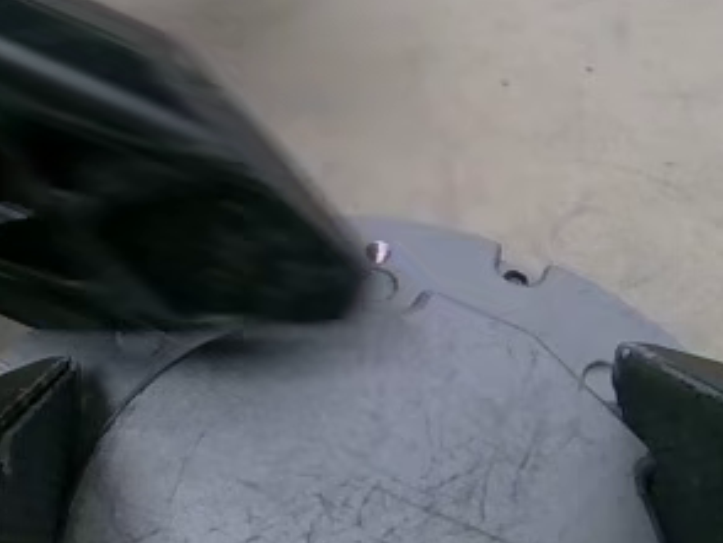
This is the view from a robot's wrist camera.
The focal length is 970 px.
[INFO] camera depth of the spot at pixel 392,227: 11.3 cm
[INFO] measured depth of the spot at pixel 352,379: 10.0 cm
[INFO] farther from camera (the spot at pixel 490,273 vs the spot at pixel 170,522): The spot at pixel 490,273
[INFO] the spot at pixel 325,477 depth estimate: 9.3 cm
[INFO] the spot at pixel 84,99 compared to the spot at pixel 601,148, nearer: The spot at pixel 84,99
